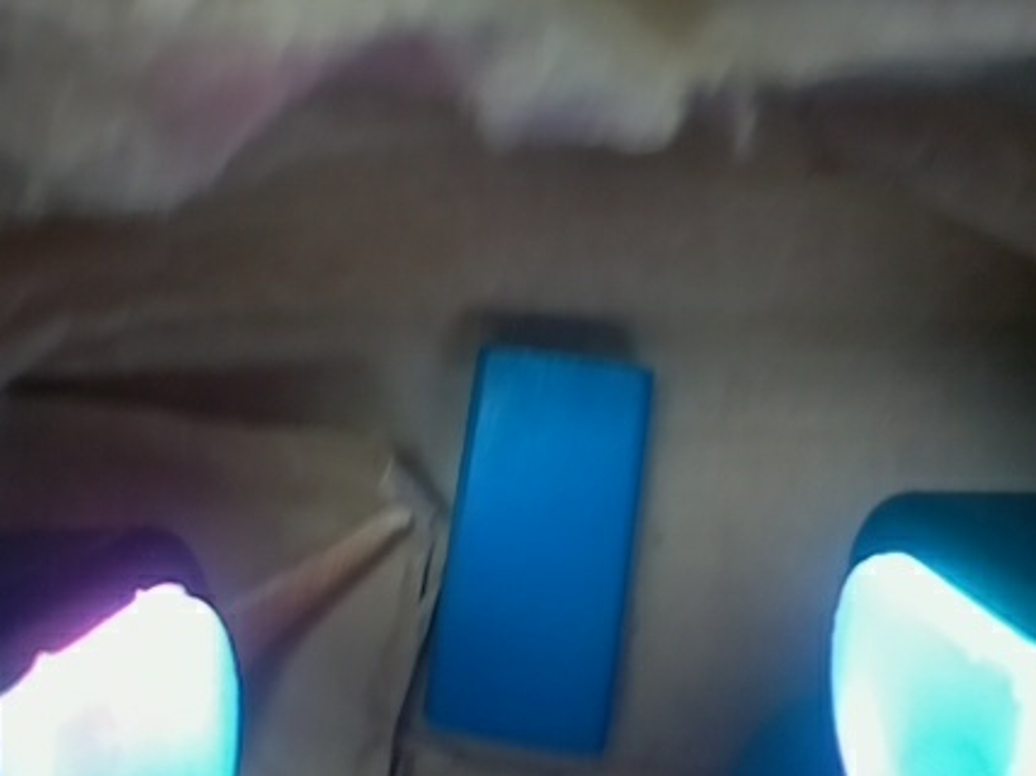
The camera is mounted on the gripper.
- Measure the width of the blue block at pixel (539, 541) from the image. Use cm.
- 3 centimetres
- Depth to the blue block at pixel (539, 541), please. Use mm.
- 132 millimetres
